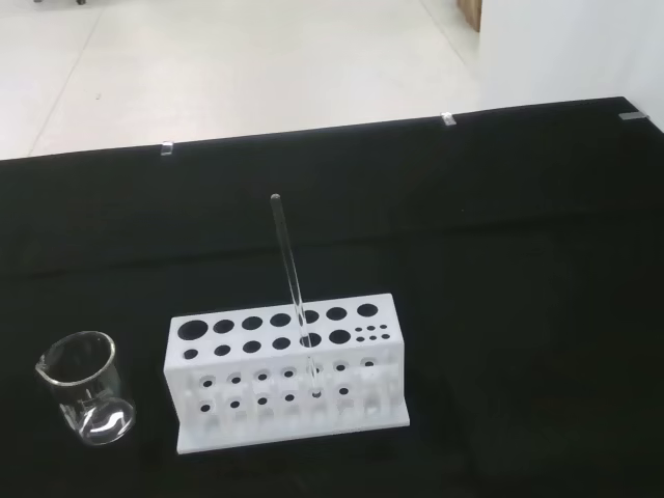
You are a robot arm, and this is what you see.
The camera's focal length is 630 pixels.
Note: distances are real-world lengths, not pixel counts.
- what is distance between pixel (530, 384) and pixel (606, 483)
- 4.8 in
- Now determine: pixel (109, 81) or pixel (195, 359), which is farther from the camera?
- Pixel (109, 81)
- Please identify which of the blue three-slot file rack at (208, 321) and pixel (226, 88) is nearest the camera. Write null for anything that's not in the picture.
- null
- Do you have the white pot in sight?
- No
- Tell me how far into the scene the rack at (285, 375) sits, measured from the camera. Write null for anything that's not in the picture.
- 24.8 in
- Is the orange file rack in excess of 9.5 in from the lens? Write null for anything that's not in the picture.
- null
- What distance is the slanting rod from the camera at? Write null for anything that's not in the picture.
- 22.3 in
